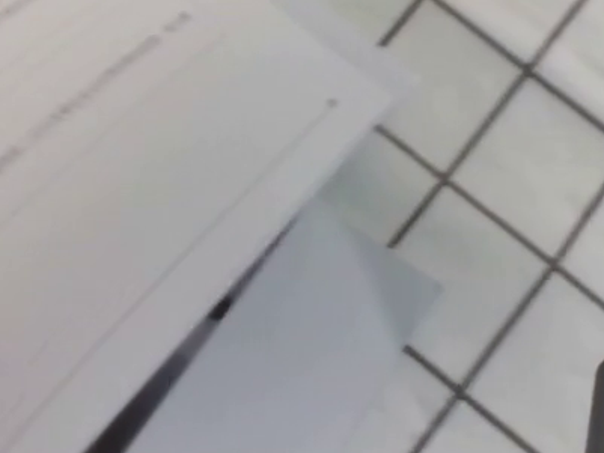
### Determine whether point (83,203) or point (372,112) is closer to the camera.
point (83,203)

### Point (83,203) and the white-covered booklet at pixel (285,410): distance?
3.3 inches

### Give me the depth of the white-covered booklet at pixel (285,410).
10.7 inches

